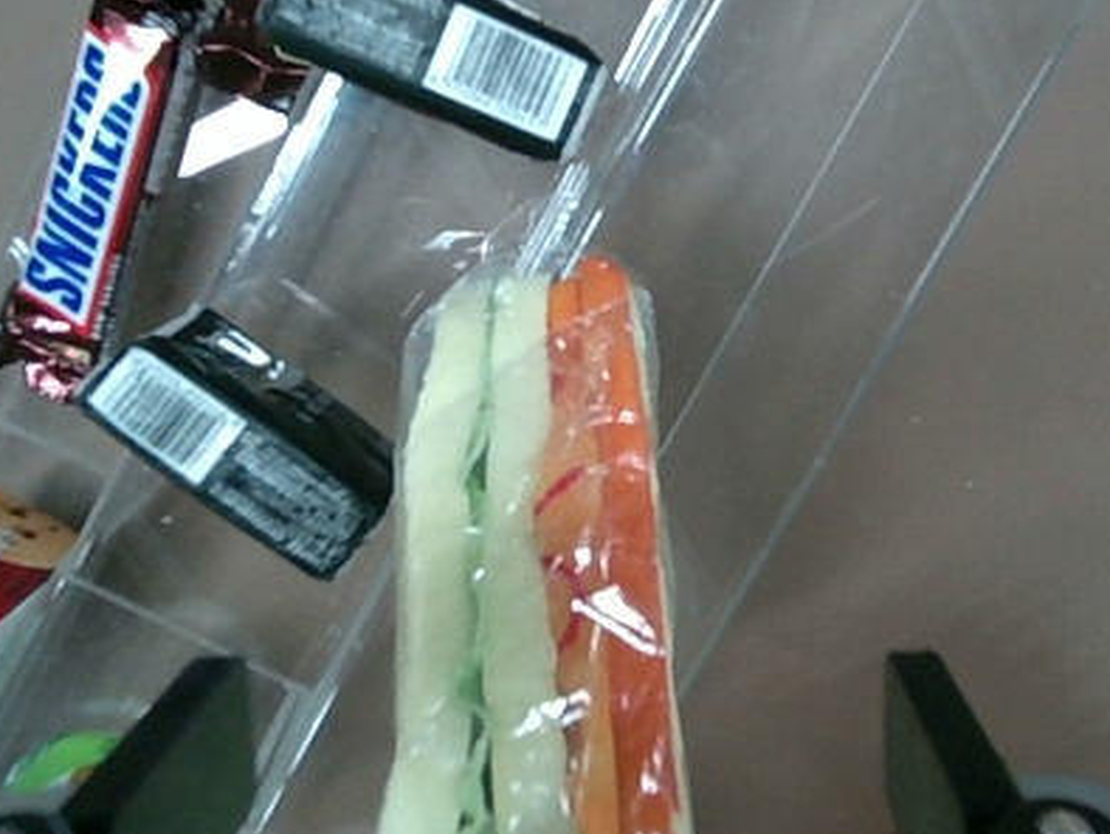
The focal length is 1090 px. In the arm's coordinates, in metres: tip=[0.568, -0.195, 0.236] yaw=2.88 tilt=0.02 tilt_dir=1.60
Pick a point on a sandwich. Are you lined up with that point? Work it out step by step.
Sandwich: at (539, 598)
Going straight down, the gripper lands at: (592, 552)
Gap right in the picture ≈ -0.010 m
Gap up in the picture ≈ -0.007 m
Picture right, in the arm's axes = (cos(yaw), sin(yaw)) = (cos(2.88), sin(2.88)) = (-0.966, 0.259)
Picture up, in the arm's axes = (-sin(yaw), cos(yaw)) = (-0.259, -0.966)
Move = gap right × picture right + gap up × picture up = -0.010 × (-0.966, 0.259) + (-0.007) × (-0.259, -0.966) = (0.011, 0.004) m
Goal = tip + move = (0.568, -0.195) + (0.011, 0.004) = (0.579, -0.191) m
Length of the move = √(0.011² + 0.004²) = 0.012 m
Lined up (within 0.02 m)? 0.012 < 0.02, so yes
